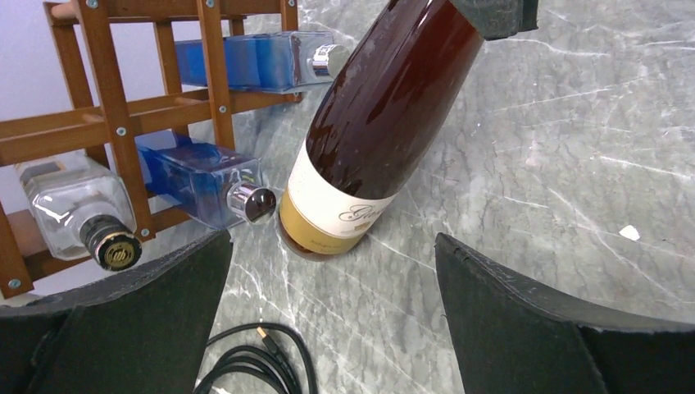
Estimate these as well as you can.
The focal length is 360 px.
1. On the horizontal interval spanning the centers of the black cap @ (111,244) and the wine bottle @ (387,103), which end, right or left, is the black cap @ (111,244) at?
left
2. If you listed the objects in the order a Hebrew reader scans a line, which comes first, the black cap @ (111,244) or the wine bottle @ (387,103)?
the wine bottle
